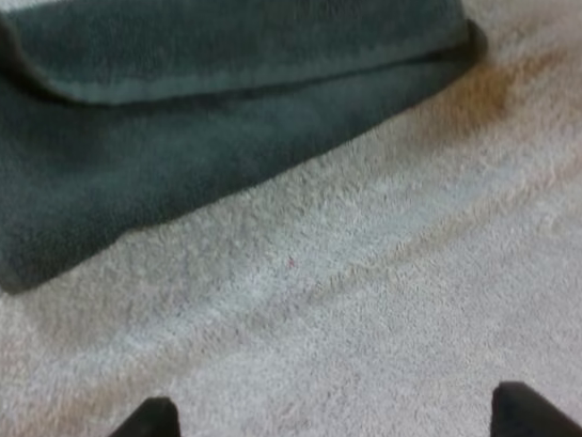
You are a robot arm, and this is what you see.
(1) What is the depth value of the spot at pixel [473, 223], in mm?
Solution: 357 mm.
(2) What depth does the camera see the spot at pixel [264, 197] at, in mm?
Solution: 318 mm.
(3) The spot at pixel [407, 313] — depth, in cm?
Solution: 32.9 cm.
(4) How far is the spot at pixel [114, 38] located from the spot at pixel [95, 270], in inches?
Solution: 4.3 in.
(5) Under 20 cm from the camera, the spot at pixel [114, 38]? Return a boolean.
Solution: False
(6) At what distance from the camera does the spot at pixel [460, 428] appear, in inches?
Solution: 12.9 in.
